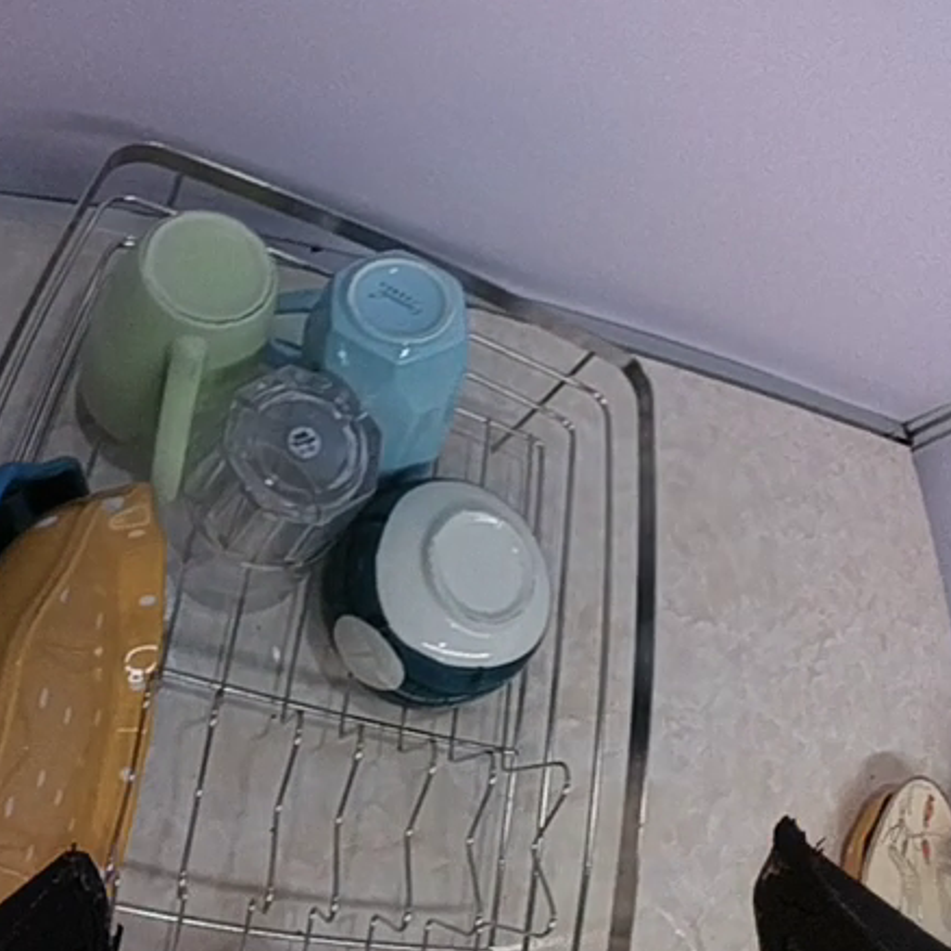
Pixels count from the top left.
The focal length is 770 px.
**Question:** Looking at this image, which object is farther from the gripper's fingertips: the light blue mug near (387, 320) or the orange-yellow dotted plate near (35, 737)?
**Answer:** light blue mug

**Question:** Across the image, toward the light green mug near (185, 309), which way does the light blue mug near (387, 320) need to go? Left or right?
**Answer:** left

**Question:** Okay, so there's the light green mug near (185, 309). Is the orange-yellow dotted plate near (35, 737) closer to the camera than that, or farther?
**Answer:** closer

